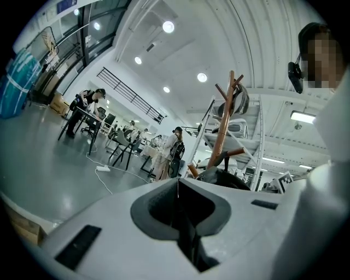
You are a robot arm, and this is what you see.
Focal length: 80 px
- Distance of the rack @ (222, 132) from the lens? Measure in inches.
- 11.7 inches
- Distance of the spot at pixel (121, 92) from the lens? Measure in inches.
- 172.1 inches
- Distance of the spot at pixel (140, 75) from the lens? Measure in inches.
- 187.3 inches
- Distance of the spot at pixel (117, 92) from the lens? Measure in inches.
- 163.4 inches
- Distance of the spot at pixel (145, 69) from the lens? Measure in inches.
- 172.8 inches
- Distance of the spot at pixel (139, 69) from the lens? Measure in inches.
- 170.3 inches
